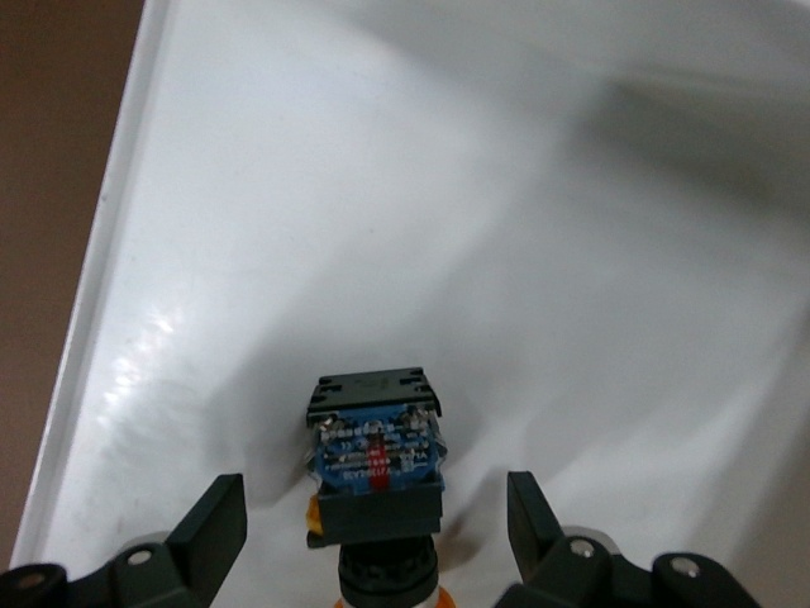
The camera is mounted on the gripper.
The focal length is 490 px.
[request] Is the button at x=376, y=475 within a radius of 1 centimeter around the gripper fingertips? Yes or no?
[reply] no
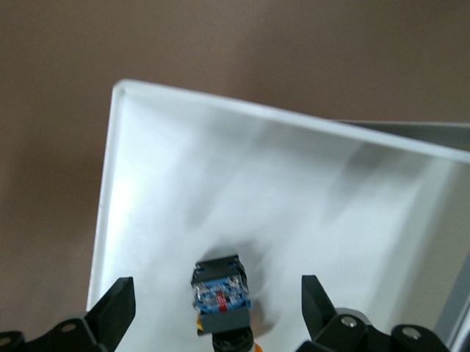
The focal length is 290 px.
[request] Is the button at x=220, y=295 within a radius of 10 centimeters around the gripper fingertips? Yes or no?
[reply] yes
